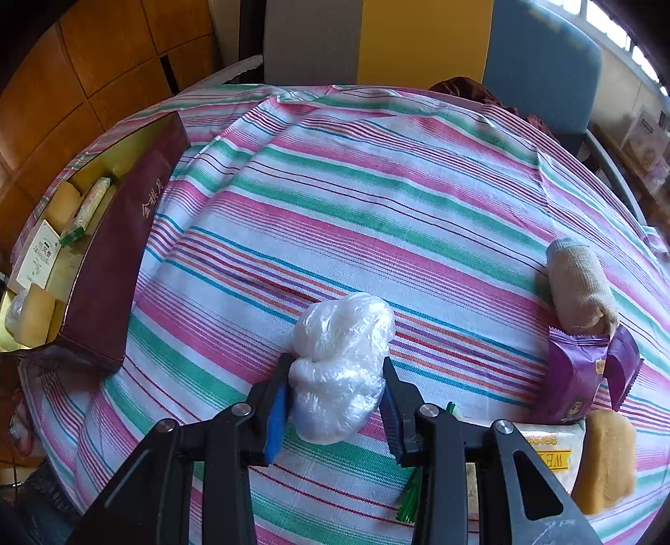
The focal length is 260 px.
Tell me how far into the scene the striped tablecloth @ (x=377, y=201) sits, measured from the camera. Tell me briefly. The distance between the lens and the striped tablecloth @ (x=377, y=201) is 175 mm.
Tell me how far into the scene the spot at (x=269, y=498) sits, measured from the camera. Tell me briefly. The distance between the lens and the spot at (x=269, y=498) is 93 mm.
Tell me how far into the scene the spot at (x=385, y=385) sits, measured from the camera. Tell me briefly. The distance between the lens and the spot at (x=385, y=385) is 95 mm.
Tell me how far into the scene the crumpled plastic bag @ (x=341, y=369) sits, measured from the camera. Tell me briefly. The distance between the lens and the crumpled plastic bag @ (x=341, y=369) is 91 mm.
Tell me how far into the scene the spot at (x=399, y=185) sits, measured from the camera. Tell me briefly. The distance between the lens and the spot at (x=399, y=185) is 183 mm.
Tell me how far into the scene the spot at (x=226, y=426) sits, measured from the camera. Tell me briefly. The distance between the lens and the spot at (x=226, y=426) is 67 mm.
